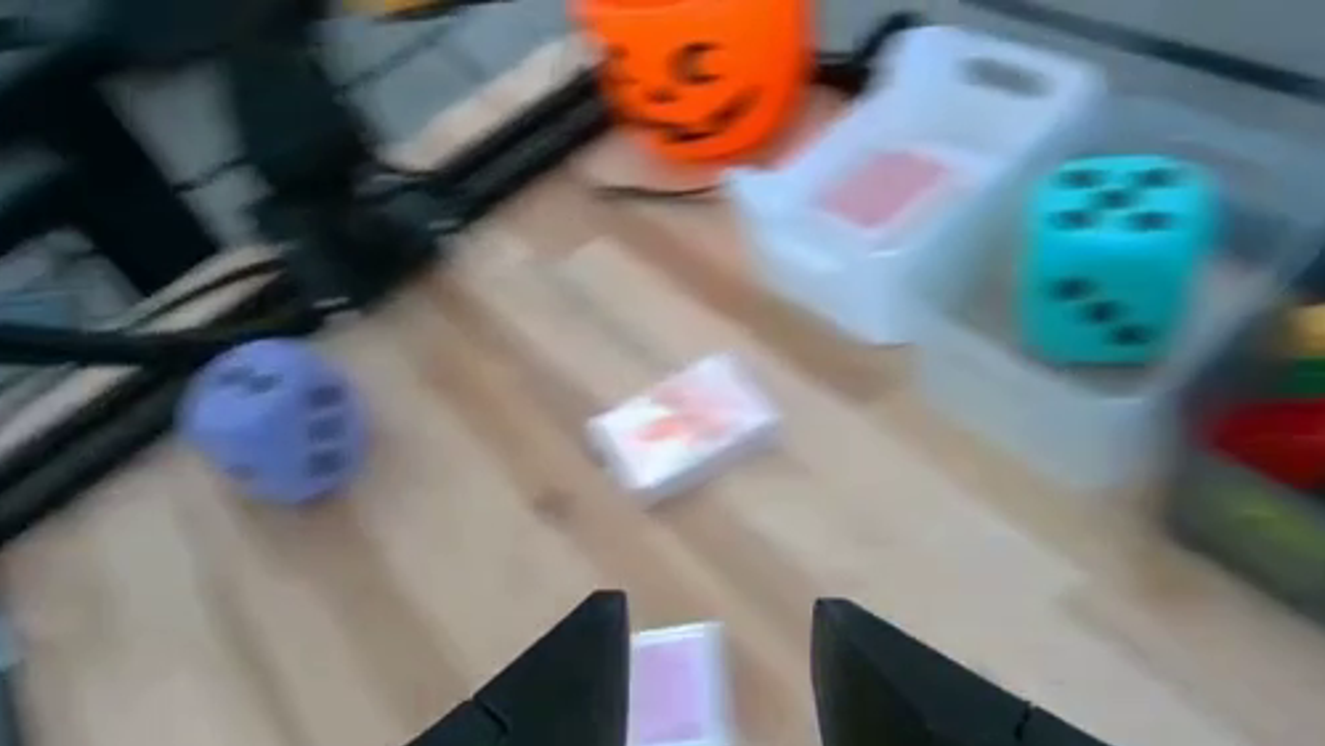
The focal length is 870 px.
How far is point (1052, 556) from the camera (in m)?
0.426
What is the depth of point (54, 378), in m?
0.720
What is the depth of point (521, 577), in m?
0.499
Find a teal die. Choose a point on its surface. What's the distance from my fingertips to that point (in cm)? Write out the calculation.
Where the fingertips would meet: at (723, 628), depth: about 10.9 cm
Teal die: at (1121, 224), depth: about 42.0 cm
Forward = object depth - fingertip depth = 42.0 - 10.9 = 31.1 cm
Right of the fingertips: about 22.6 cm
Down from the fingertips: about -14.5 cm
Total distance = sqrt(forward^2 + right^2 + down^2) = sqrt(31.1^2 + 22.6^2 + (-14.5)^2) = 41.1 cm
